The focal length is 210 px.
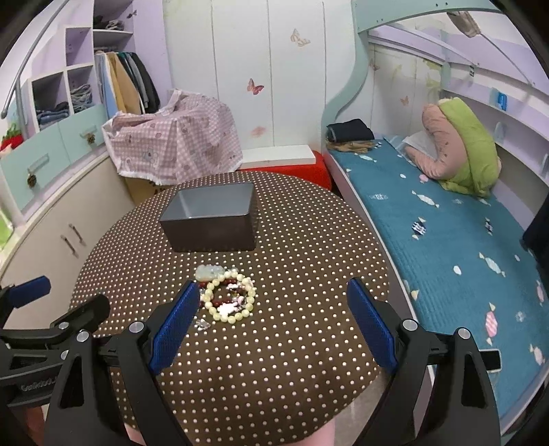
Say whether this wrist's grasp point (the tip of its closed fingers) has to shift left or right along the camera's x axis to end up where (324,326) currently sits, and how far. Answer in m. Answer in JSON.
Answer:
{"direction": "right", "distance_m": 0.062}

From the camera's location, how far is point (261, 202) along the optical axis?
16.97 inches

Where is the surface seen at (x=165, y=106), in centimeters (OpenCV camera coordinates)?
(-74.6, -86.6, 119.9)

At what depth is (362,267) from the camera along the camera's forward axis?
0.925 ft

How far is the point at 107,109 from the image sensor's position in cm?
80.7

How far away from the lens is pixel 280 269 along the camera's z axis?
0.29 metres

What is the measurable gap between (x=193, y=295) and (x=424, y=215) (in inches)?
40.32

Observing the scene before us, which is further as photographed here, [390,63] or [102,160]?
[390,63]

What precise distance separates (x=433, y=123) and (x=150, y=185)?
1.78 m

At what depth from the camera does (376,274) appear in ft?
0.88

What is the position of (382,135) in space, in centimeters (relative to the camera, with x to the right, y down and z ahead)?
(95.1, -79.4, 150.7)

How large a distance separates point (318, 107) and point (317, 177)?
57.7 centimetres

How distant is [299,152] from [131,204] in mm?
1192

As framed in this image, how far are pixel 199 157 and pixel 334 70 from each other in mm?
1195

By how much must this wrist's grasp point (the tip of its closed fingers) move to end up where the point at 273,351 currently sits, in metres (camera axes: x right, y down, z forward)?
(0.003, 0.099, 0.077)

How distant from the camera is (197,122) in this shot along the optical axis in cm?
95.2

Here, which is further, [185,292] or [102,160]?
[102,160]

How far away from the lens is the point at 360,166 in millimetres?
1175

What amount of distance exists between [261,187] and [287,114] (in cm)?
127.1

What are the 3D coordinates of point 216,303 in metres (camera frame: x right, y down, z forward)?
(-0.068, 0.096, 0.252)

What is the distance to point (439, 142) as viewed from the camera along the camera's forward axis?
3.035ft

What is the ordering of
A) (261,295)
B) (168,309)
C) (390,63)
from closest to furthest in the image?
(168,309)
(261,295)
(390,63)

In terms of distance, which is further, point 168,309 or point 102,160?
point 102,160

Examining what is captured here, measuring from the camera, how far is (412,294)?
20.59 inches

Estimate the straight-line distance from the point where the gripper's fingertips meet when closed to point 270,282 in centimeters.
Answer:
15.5

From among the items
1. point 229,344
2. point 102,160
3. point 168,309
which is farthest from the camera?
point 102,160

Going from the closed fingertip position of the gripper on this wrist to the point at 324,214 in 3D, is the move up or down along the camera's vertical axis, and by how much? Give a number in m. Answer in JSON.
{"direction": "up", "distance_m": 0.063}
